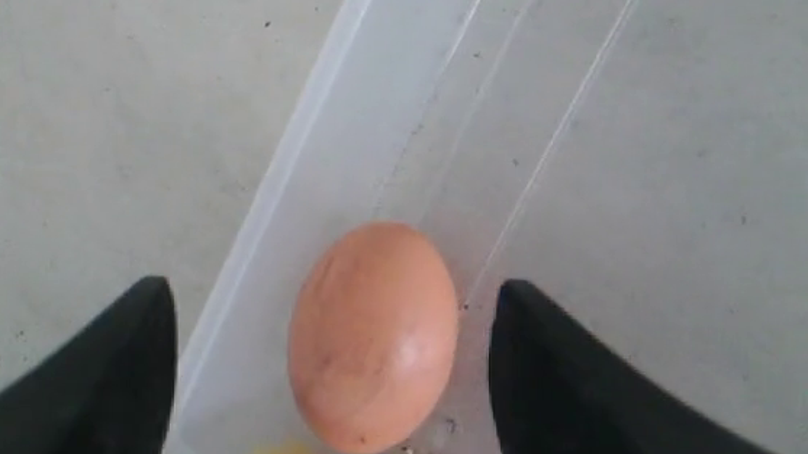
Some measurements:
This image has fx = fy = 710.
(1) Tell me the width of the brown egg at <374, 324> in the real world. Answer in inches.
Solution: About 1.6 inches
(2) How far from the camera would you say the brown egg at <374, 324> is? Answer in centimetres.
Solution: About 17.0 centimetres
